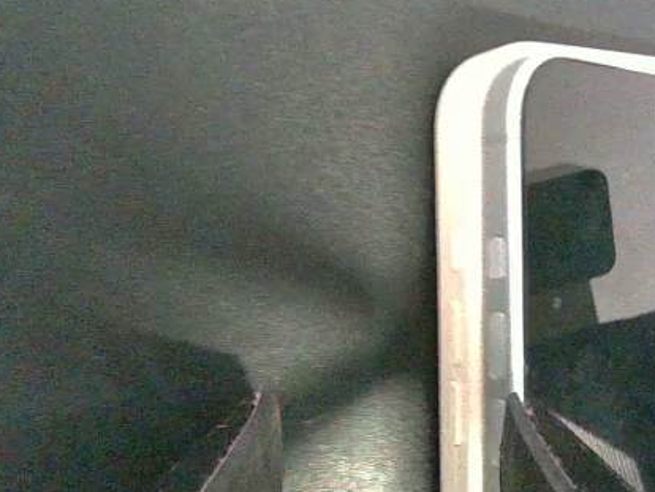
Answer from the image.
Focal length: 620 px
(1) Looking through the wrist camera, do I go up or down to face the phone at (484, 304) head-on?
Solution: up
